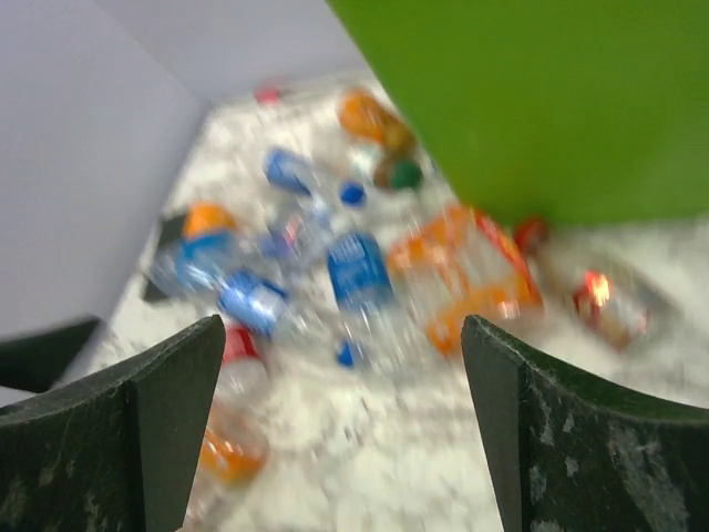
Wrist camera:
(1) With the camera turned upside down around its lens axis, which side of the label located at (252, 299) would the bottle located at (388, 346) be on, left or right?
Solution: left
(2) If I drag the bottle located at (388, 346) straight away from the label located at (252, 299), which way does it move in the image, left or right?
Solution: right
